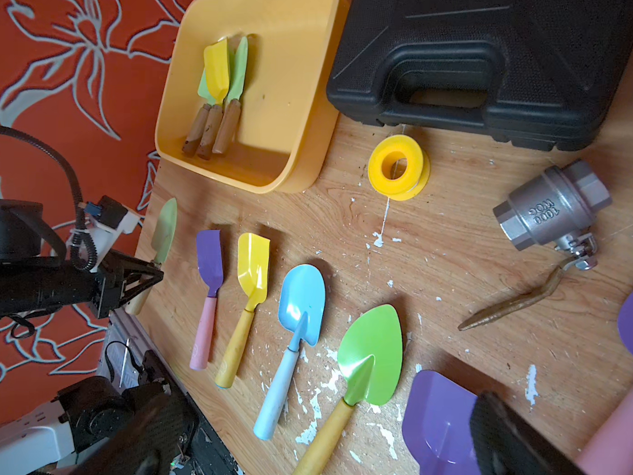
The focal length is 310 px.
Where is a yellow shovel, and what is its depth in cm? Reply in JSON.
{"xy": [251, 244], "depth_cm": 43.1}
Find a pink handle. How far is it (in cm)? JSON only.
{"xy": [206, 324], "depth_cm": 48.3}
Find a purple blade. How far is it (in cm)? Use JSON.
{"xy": [209, 251], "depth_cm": 49.8}
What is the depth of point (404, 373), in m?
0.306
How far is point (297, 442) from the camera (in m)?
0.374
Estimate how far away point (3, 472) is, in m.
0.370
